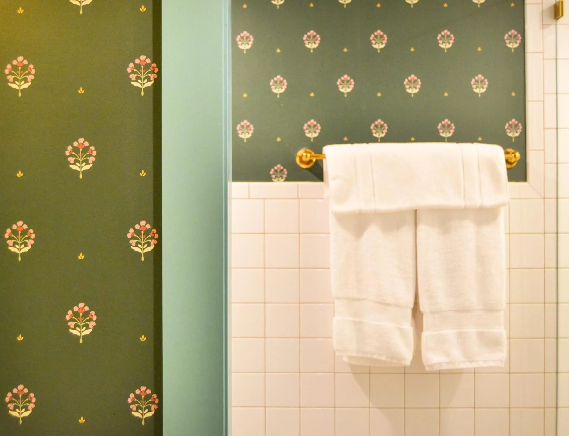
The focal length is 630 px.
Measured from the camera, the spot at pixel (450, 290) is 1.82 m away.
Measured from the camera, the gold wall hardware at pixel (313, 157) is 1.92 m away.
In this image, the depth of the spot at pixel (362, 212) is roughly 1.83 m.
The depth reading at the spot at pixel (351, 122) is 1.98 m.
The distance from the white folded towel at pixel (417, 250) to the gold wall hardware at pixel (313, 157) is 0.42 m.
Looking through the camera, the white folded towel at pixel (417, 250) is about 1.83 m away.
